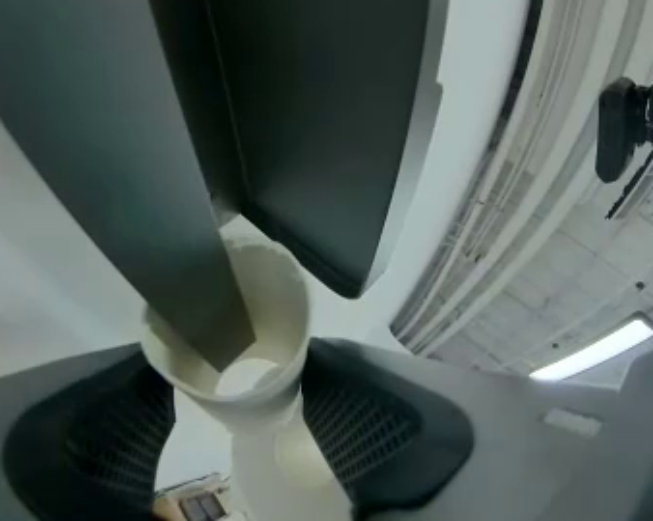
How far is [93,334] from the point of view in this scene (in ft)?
0.502

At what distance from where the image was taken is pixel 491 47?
603mm

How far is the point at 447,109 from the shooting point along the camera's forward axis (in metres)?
0.524

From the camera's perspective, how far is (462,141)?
854 mm

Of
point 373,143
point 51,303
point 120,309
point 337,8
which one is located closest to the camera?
point 337,8

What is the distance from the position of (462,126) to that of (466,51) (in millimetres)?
316

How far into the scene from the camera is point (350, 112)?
0.081 metres

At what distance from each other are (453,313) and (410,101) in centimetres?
301.9

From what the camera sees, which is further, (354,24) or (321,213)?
(321,213)

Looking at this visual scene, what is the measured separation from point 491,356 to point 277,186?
3.989m

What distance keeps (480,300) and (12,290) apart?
2.735 m

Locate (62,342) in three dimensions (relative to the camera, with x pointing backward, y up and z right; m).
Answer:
(-0.135, -0.061, -0.157)

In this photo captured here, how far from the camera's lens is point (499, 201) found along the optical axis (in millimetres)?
1814

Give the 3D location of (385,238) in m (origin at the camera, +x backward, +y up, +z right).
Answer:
(-0.118, 0.008, 0.023)

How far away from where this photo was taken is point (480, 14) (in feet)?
1.345

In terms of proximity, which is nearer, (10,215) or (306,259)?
(10,215)

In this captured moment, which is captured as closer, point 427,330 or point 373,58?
point 373,58

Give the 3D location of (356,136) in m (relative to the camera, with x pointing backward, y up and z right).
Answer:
(-0.086, 0.038, 0.011)

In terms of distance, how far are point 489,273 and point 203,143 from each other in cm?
243.1

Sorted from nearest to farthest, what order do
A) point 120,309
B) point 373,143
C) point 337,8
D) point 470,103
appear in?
point 337,8, point 373,143, point 120,309, point 470,103

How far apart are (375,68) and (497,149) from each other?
1.795 metres

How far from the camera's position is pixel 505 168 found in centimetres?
164.2

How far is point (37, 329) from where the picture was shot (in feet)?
0.375
